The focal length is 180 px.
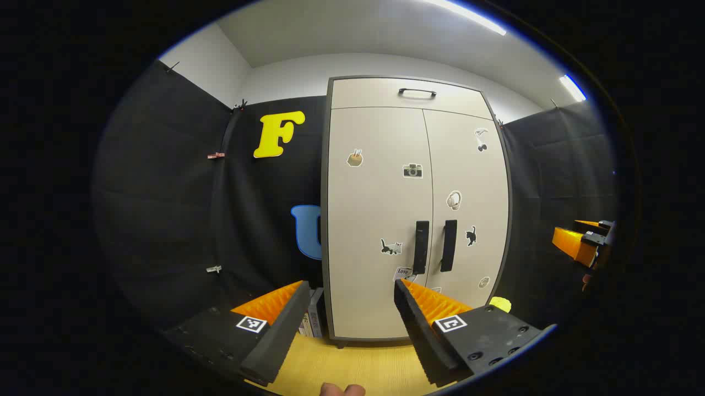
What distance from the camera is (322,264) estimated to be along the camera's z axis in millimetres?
421

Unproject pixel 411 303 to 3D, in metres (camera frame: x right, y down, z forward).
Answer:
(0.037, 0.078, 0.098)

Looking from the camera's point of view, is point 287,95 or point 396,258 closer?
point 396,258

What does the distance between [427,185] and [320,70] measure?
1.198 m

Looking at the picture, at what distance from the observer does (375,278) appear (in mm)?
416

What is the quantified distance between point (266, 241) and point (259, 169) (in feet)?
1.404

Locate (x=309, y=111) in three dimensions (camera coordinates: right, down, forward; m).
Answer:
(-0.254, -0.557, 0.837)

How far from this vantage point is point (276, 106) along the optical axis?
823 millimetres

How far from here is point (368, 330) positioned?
0.425 m

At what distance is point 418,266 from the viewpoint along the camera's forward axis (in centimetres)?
37.0

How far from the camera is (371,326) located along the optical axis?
1.390 ft

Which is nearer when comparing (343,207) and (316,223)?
(343,207)

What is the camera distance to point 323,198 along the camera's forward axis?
16.65 inches

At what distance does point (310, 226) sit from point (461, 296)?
28.06 inches

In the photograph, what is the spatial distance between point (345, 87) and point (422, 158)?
329mm

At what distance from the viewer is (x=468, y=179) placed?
0.391 meters

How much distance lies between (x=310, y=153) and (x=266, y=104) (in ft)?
1.630

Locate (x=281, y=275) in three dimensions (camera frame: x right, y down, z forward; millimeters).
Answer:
(-408, 459, 840)

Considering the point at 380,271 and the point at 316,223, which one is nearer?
the point at 380,271

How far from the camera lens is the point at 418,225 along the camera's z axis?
0.370 m

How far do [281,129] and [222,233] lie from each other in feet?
2.307
